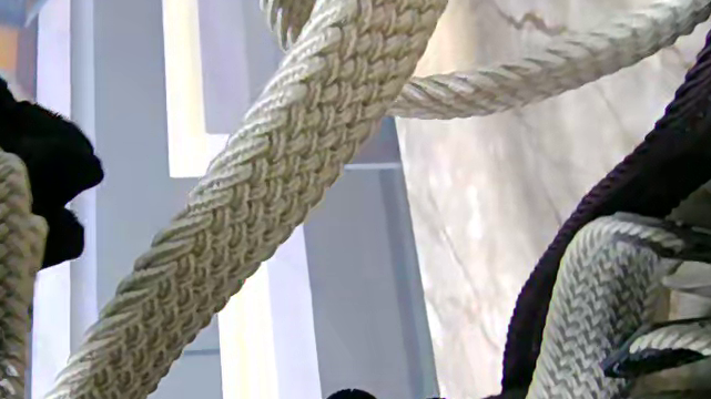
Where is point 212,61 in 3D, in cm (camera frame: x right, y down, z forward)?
(-11.6, -11.2, 49.0)

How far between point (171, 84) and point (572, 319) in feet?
1.21

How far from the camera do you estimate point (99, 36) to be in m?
0.47

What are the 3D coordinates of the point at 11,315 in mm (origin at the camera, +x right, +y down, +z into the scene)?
(-70, 23, 111)

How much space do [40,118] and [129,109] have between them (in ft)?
0.93

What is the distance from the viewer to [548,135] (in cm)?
29.2

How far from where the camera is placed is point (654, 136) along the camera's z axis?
0.18 m

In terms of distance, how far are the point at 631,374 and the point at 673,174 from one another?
0.195 ft

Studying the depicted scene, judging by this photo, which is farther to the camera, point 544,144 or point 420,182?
point 420,182

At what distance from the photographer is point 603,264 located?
0.20 m

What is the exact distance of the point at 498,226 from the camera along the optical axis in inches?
13.59

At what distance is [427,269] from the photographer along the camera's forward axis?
18.40 inches

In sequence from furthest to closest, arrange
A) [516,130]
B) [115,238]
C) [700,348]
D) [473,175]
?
[115,238]
[473,175]
[516,130]
[700,348]

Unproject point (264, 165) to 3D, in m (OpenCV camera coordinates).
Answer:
(-0.013, -0.005, 0.085)

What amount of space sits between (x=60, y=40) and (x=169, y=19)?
0.09 m

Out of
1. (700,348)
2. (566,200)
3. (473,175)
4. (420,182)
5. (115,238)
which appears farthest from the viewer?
(420,182)

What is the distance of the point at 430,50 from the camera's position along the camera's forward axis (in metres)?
0.43

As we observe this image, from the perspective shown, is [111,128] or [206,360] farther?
[111,128]

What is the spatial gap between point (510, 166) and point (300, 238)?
7.23 inches

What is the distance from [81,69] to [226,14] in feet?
0.42

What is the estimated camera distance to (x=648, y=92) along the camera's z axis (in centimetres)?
22.7

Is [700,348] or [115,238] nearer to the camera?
[700,348]

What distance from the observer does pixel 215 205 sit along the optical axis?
0.08 meters
